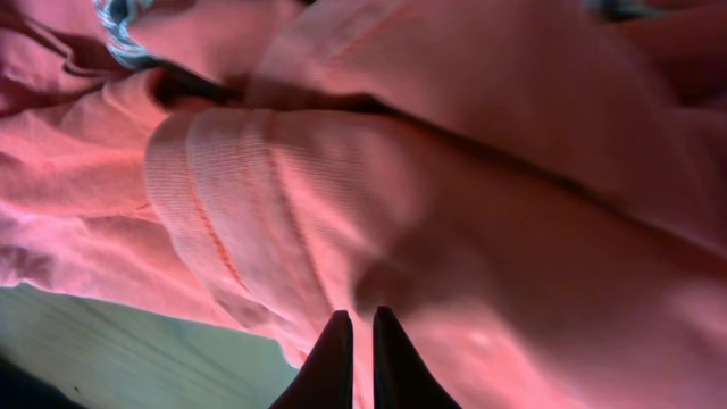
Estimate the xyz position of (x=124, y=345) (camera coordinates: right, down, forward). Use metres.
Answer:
(-0.159, 0.096, 0.246)

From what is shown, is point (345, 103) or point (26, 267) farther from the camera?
point (26, 267)

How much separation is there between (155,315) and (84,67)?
140mm

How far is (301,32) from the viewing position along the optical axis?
10.6 centimetres

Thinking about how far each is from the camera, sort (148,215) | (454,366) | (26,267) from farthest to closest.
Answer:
(26,267), (148,215), (454,366)

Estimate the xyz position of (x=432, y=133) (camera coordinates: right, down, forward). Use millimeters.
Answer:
(19, -18, 98)

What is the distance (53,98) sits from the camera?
0.509 ft

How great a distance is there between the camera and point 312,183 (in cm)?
9.5

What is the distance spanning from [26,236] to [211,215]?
17.1 cm

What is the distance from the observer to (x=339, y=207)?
0.096 metres

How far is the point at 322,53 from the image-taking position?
10.3 centimetres

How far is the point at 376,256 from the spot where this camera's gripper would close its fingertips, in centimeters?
2.2

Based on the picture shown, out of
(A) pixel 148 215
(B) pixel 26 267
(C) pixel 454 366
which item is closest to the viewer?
(C) pixel 454 366

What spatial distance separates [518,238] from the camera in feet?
0.315

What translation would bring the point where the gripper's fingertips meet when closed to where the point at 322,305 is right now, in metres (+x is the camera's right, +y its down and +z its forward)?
(-0.011, -0.004, 0.018)

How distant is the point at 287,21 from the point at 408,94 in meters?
0.044

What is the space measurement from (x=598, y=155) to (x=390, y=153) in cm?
5.1

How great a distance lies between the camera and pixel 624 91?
8.7cm

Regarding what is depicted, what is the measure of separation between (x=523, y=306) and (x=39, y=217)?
23.2 centimetres

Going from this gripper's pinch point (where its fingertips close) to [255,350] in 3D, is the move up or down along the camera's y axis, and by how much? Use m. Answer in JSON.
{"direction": "down", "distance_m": 0.045}

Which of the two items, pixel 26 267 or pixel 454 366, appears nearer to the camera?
pixel 454 366

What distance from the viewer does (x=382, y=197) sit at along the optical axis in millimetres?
95

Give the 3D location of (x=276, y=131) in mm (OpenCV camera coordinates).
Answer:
(-22, -19, 97)

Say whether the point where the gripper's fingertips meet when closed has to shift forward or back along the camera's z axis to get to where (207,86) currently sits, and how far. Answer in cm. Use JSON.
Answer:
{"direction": "forward", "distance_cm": 3.4}

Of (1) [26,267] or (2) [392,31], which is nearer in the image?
(2) [392,31]

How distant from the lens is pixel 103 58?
0.472ft

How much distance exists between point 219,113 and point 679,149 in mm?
121
